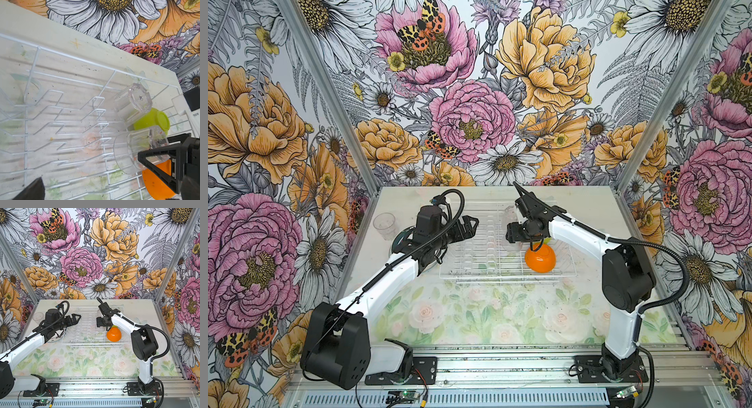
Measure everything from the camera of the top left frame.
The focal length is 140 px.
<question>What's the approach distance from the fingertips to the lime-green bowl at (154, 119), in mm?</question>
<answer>Something like 247 mm.</answer>
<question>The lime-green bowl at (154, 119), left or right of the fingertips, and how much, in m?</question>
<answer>My estimate is 0.110 m right.</answer>
